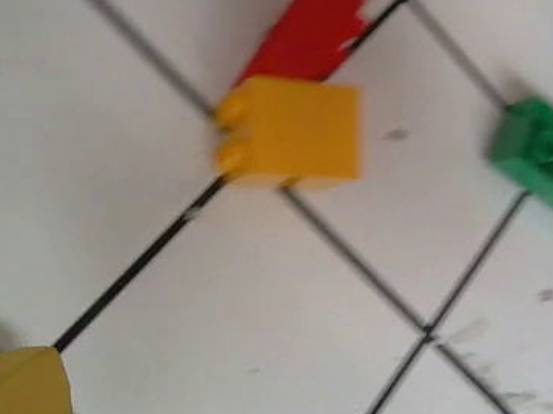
<question>With zero at the image's left edge, would a horizontal ruler reading at the yellow brick @ (293, 130) exceed one at the green lego @ (539, 146)?
A: yes
B: no</question>
<answer>B</answer>
<question>Wiping the photo from its left edge toward its right edge, which gets reached sooner, the yellow brick @ (293, 130) or the green lego @ (539, 146)?
A: the yellow brick
B: the green lego</question>
<answer>A</answer>
